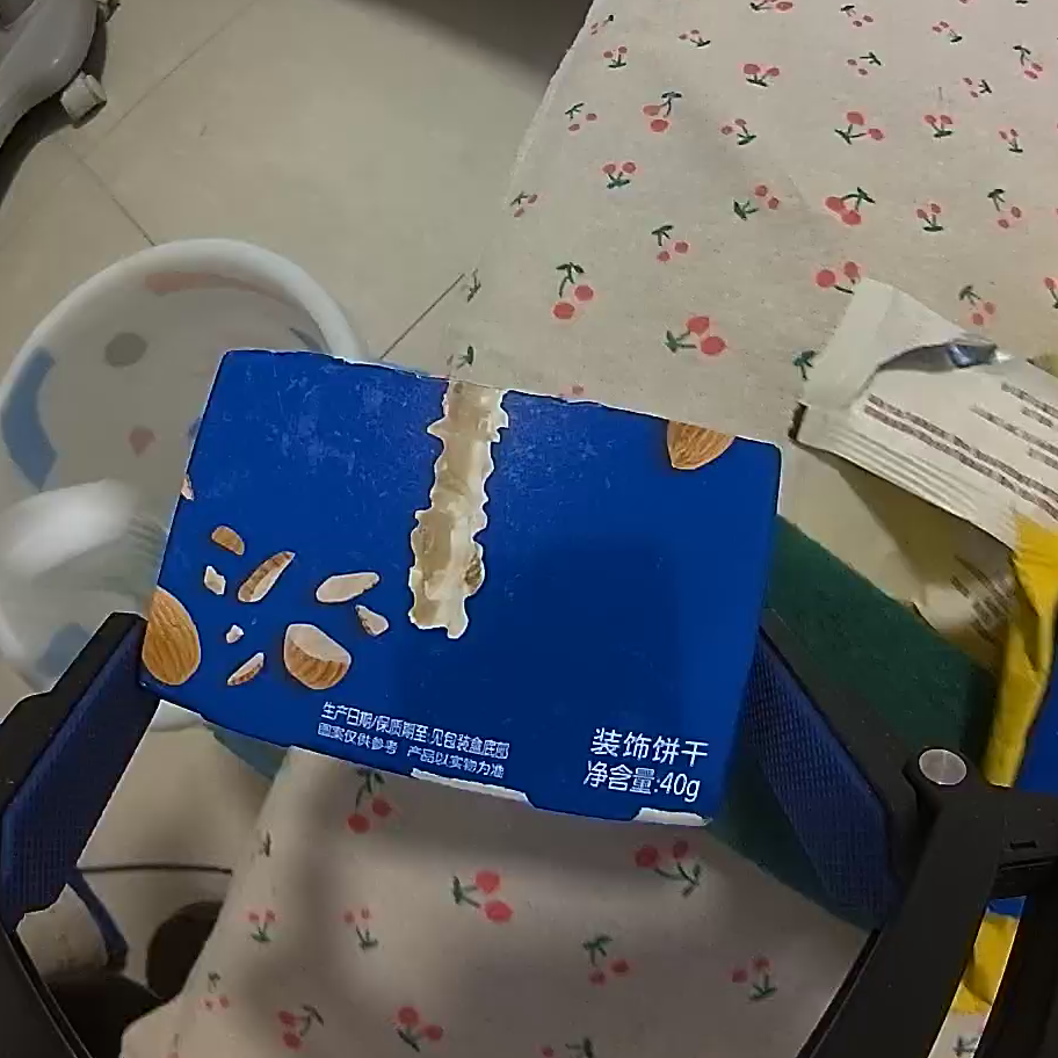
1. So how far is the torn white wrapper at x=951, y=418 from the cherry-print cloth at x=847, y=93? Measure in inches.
Approx. 5.2 inches.
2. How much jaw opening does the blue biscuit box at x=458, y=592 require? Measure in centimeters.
Approx. 5.4 centimeters.
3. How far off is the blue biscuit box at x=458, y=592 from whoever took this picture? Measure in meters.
Approx. 0.094 meters.
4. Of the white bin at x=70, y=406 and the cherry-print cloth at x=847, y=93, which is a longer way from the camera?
The white bin.
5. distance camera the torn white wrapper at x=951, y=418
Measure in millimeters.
Approx. 130 millimeters.
